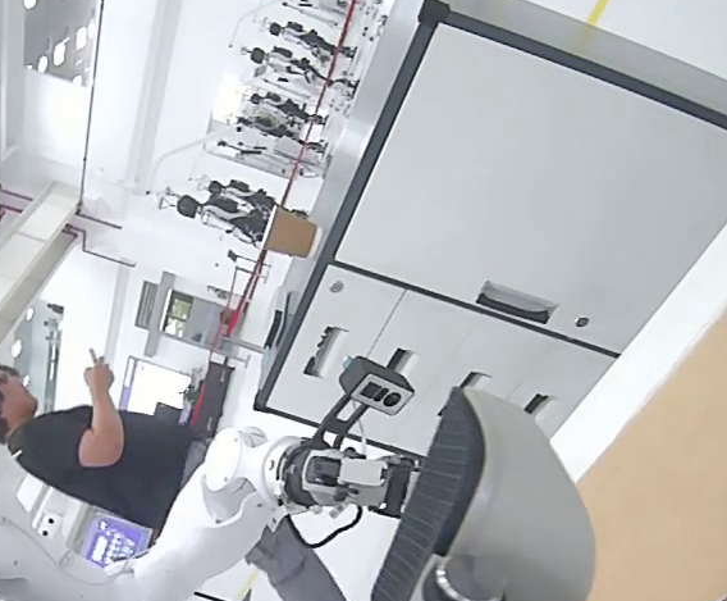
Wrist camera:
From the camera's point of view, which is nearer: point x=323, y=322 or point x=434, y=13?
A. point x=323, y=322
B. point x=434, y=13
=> B.
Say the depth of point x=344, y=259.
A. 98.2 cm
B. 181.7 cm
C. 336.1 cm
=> A.
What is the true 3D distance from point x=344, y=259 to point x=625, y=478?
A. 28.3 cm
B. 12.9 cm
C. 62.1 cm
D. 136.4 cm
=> C.
